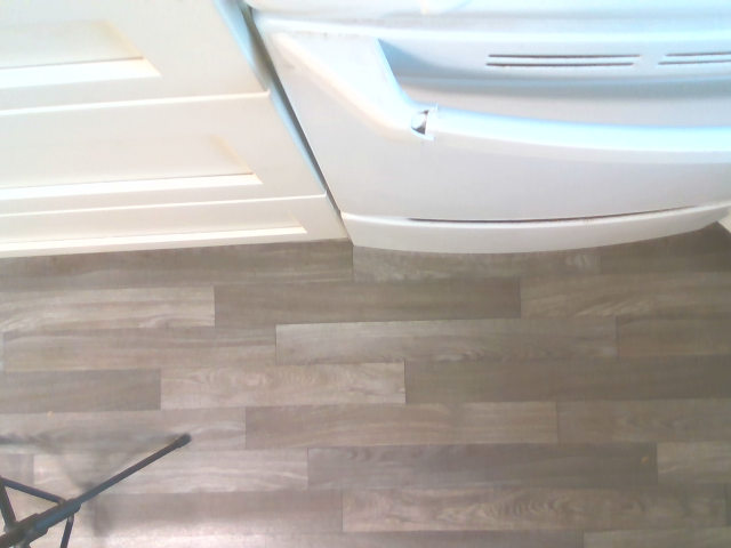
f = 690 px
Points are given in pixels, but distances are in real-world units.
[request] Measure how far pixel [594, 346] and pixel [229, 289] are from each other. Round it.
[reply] 60 cm
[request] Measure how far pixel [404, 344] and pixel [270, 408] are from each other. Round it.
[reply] 24 cm
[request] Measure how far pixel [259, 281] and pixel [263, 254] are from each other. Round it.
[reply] 5 cm
